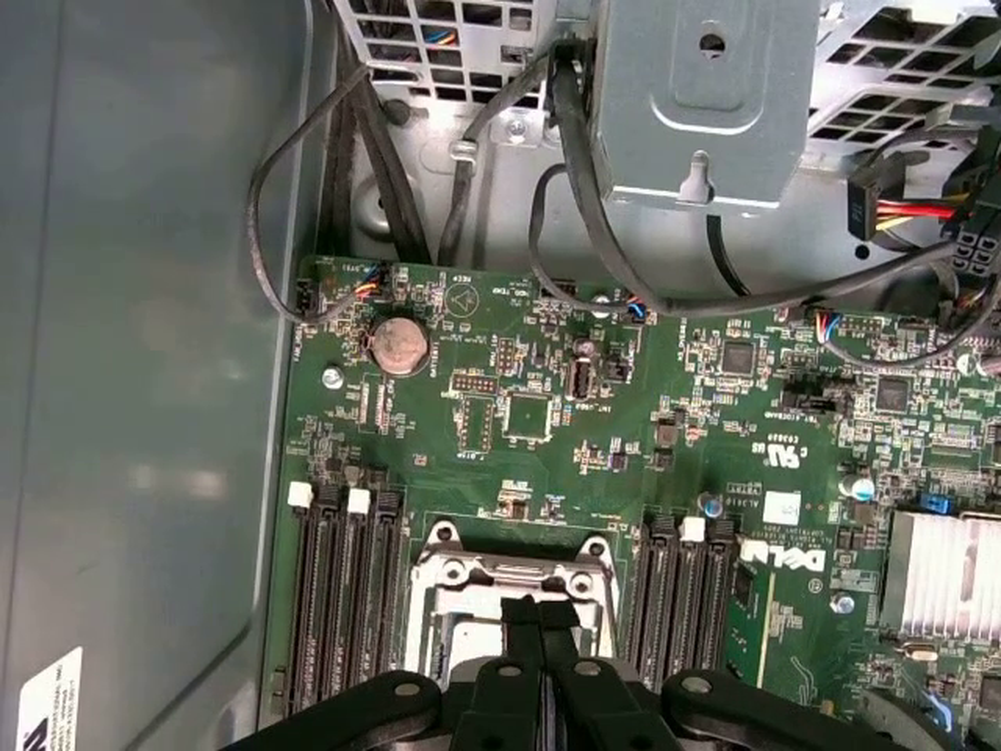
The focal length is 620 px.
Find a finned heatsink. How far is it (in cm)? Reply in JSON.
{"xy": [942, 574], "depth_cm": 21.5}
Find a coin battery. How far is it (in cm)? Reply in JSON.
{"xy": [396, 343], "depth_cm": 22.0}
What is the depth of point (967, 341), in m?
0.22
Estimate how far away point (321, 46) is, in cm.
22.3
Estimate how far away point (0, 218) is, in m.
0.10
